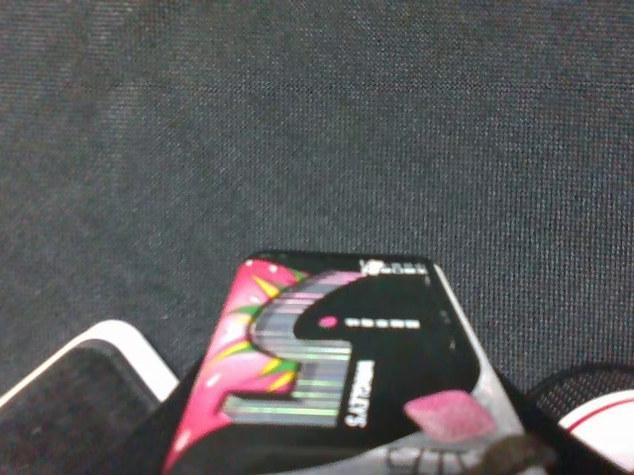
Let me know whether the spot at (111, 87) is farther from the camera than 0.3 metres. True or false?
False

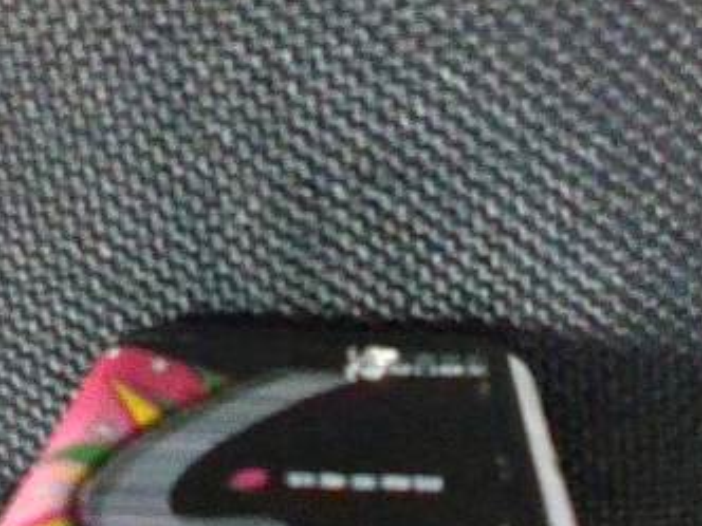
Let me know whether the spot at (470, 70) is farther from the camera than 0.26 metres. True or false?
False

